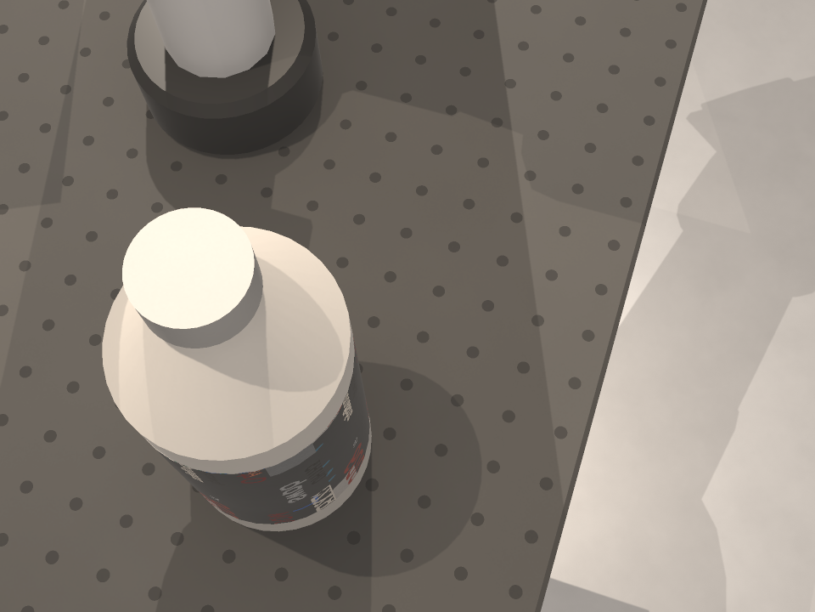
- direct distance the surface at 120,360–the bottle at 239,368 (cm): 4
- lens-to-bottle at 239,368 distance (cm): 25
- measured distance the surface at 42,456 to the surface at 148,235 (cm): 17
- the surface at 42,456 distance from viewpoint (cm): 38
